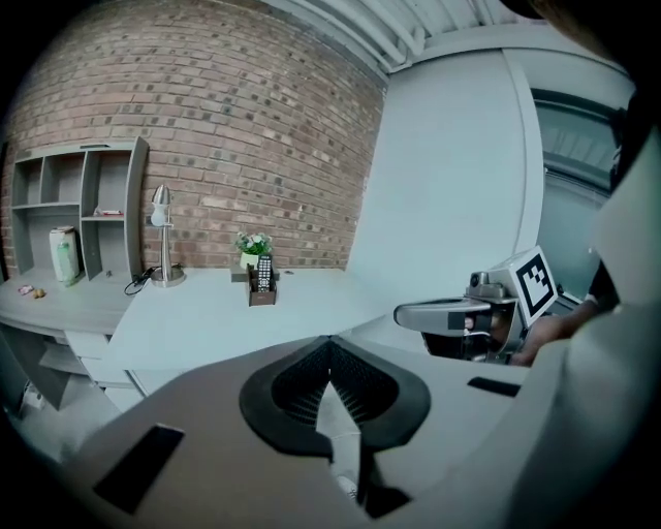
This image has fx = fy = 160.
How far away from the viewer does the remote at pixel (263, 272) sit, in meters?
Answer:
0.564 m
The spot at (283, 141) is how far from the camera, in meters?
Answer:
0.720 m
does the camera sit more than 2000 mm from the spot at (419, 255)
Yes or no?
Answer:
No
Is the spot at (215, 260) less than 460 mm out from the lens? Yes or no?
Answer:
No
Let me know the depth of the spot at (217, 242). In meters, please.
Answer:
0.712 m
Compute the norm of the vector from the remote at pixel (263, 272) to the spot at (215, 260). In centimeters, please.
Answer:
40.3 cm
